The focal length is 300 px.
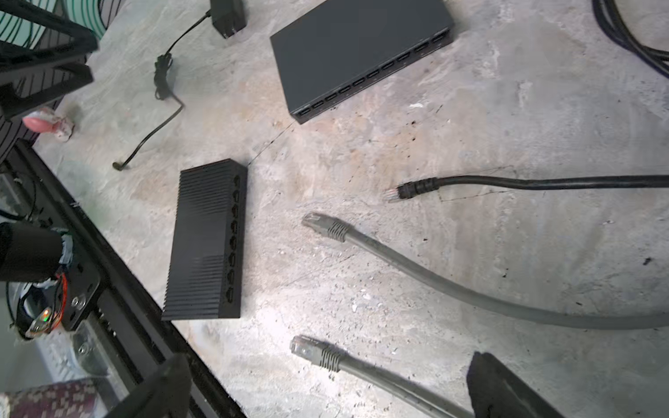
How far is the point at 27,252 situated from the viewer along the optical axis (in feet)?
1.085

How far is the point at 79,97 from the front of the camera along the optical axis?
1.603ft

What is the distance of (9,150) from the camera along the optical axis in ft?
1.725

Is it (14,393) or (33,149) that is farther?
(33,149)

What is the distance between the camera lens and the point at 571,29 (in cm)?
23.2

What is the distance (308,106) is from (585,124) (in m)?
0.214

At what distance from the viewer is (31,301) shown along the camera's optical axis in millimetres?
374

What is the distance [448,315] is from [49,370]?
43.9 cm

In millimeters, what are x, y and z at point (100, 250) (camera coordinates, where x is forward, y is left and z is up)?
(366, 290, -48)

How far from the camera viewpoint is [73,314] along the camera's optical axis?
34.0 cm

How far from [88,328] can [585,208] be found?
479 mm

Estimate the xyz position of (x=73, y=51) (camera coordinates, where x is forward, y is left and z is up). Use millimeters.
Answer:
(229, 207, 117)

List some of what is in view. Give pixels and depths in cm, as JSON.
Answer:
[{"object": "grey-cabled plug", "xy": [323, 226], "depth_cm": 25.2}]

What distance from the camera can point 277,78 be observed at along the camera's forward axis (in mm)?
333

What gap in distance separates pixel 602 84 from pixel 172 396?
0.985ft

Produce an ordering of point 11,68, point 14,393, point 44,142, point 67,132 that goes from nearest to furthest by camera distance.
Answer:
1. point 11,68
2. point 14,393
3. point 67,132
4. point 44,142

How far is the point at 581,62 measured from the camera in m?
0.224

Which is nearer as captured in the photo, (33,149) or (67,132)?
(67,132)
